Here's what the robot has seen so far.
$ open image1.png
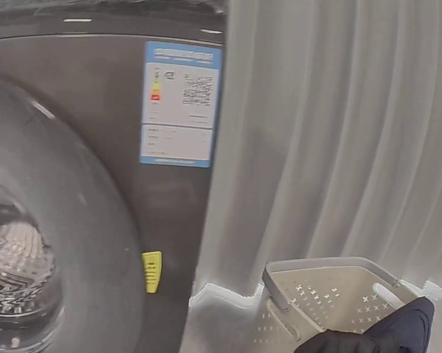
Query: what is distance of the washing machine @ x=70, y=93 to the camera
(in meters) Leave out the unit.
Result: 0.230
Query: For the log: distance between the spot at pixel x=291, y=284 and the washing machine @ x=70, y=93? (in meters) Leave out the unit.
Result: 0.648
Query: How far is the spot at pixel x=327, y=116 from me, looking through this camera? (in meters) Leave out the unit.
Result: 0.970
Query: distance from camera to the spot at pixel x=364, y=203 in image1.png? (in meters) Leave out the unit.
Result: 1.078
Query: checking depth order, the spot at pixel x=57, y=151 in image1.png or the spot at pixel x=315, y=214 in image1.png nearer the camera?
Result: spot at pixel x=57, y=151 in image1.png
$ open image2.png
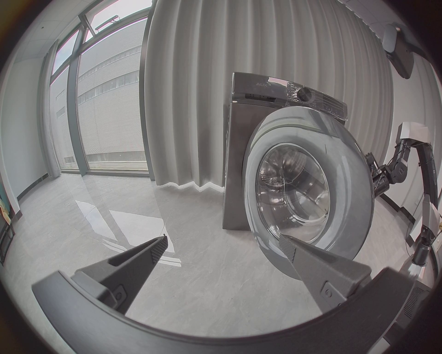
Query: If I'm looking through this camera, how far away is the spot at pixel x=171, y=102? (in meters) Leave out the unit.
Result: 0.824
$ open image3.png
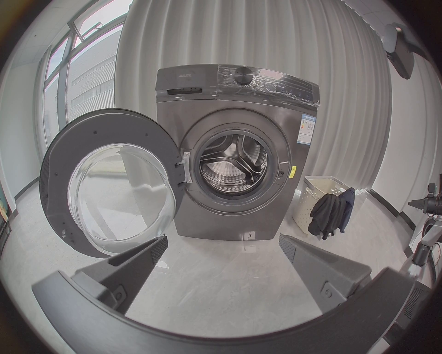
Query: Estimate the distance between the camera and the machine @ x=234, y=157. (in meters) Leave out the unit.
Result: 0.736
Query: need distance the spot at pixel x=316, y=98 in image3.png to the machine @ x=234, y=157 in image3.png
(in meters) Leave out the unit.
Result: 0.520
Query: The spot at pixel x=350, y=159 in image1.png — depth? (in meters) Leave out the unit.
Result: 1.085
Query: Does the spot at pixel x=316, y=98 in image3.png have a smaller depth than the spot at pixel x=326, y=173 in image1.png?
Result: Yes.
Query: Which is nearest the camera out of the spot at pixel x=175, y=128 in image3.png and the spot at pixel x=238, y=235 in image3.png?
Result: spot at pixel x=175, y=128 in image3.png
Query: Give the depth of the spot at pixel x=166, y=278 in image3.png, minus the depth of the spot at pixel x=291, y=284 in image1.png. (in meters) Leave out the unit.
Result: -0.246
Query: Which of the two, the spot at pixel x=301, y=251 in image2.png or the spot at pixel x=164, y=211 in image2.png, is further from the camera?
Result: spot at pixel x=164, y=211 in image2.png
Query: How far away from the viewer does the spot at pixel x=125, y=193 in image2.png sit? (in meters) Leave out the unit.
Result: 1.018
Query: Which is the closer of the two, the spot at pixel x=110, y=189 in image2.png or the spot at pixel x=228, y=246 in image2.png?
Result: spot at pixel x=228, y=246 in image2.png
